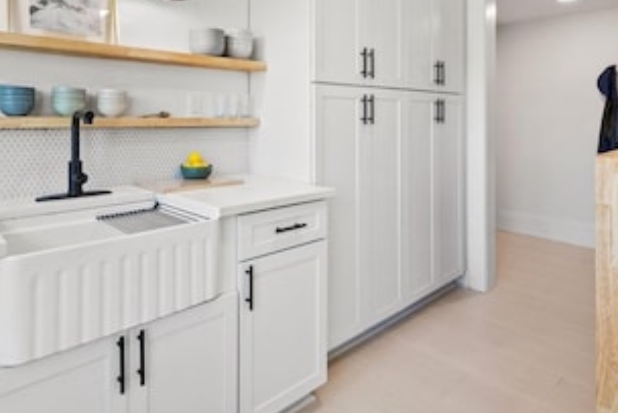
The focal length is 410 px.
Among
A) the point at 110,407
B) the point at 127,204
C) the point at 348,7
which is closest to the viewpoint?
the point at 110,407

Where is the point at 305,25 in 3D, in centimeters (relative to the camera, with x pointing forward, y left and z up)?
(189, 3, 92)

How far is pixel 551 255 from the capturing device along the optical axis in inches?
163

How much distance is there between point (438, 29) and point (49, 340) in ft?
8.73

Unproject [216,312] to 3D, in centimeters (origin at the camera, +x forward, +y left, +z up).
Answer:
(152, 35, -34)

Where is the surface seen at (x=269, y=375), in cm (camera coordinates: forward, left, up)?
(176, 18, -61)

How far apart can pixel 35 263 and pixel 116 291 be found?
0.80 feet

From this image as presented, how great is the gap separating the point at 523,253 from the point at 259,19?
3345 millimetres

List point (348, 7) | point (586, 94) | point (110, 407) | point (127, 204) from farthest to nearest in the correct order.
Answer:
point (586, 94)
point (348, 7)
point (127, 204)
point (110, 407)

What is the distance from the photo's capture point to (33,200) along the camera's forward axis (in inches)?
60.1

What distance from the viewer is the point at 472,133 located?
10.1ft

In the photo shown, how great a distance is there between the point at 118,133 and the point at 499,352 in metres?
2.29

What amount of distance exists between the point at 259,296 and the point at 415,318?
1.52 metres

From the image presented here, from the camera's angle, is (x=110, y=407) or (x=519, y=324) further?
(x=519, y=324)

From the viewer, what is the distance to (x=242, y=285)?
160cm

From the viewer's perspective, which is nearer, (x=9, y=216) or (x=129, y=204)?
(x=9, y=216)

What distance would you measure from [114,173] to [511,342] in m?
2.33

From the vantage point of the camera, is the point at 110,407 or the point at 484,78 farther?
the point at 484,78

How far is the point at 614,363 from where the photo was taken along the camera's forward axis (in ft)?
4.10

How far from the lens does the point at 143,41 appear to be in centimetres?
177

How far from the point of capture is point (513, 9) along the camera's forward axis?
148 inches

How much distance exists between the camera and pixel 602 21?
12.6ft

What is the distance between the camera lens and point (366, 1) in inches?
82.9
